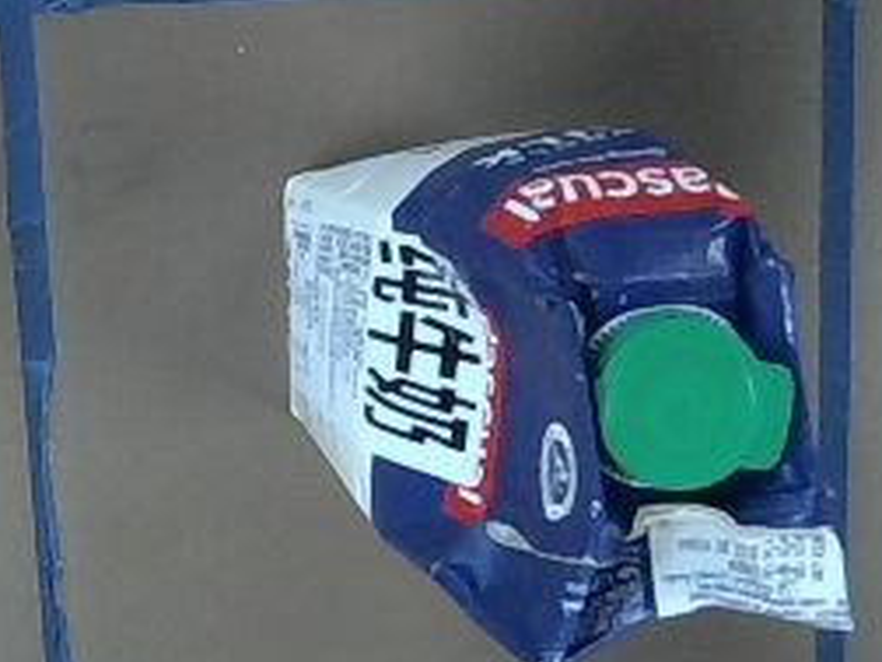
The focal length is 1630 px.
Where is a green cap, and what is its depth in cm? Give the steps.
Location: (691, 411)
Opposite edges: (596, 399), (792, 399)
Size in pixels = 792 - 596 = 196 px
Real size: about 3.5 cm
Distance from the camera = focal length * real size / size in pixels = 1630 * 3.5 / 196 = 29.1 cm
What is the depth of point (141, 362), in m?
0.47
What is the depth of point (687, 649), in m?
0.50
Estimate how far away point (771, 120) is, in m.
0.47
